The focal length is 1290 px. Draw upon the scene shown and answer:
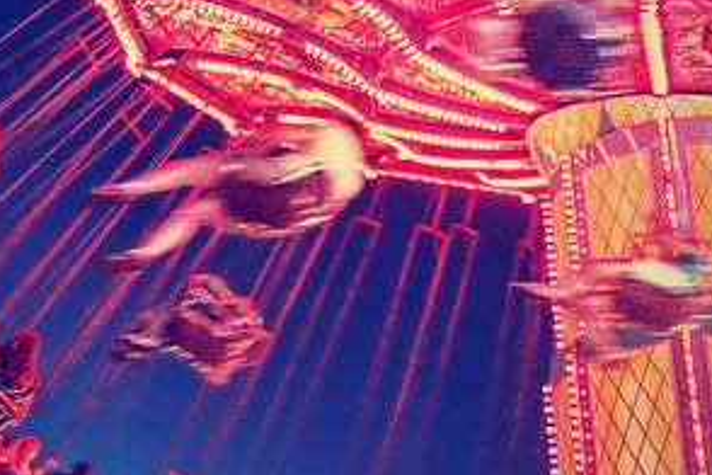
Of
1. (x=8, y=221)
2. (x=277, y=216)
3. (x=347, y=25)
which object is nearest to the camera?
(x=277, y=216)

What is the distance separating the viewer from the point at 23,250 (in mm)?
19601

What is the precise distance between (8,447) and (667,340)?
5.30 metres

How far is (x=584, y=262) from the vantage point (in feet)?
30.0

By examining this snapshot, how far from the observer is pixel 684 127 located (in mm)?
9282

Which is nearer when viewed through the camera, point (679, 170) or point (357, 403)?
point (679, 170)

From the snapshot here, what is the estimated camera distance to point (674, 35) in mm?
9068

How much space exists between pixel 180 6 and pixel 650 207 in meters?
3.64

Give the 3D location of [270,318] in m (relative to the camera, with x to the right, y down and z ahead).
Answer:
(-1.44, 1.35, 21.56)

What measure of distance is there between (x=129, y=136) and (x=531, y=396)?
8.95m

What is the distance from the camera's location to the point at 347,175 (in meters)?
8.12

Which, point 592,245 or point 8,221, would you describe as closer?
point 592,245

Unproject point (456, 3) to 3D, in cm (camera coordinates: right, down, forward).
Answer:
(70, -164, 907)

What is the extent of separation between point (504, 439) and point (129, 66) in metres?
15.8

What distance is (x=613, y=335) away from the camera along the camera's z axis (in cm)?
881

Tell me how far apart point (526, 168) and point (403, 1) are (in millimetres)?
2835

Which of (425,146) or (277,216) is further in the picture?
(425,146)

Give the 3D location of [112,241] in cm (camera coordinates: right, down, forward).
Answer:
(-388, 6, 2037)

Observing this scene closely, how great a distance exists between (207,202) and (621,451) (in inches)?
124

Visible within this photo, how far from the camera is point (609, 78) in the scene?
8982mm

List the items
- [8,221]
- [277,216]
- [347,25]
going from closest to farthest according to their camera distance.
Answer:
[277,216] < [347,25] < [8,221]

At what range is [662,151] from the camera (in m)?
9.19

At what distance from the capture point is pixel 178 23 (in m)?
9.74
